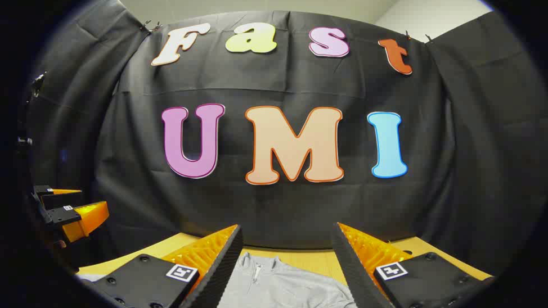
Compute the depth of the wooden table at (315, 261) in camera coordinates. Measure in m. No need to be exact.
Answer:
roughly 0.53 m
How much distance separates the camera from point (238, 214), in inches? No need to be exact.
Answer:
roughly 26 in
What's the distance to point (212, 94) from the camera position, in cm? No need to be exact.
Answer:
roughly 66 cm
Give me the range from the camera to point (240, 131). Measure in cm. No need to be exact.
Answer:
roughly 65 cm
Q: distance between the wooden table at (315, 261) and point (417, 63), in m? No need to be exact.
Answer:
roughly 1.23 m
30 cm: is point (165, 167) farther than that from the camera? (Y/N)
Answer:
Y
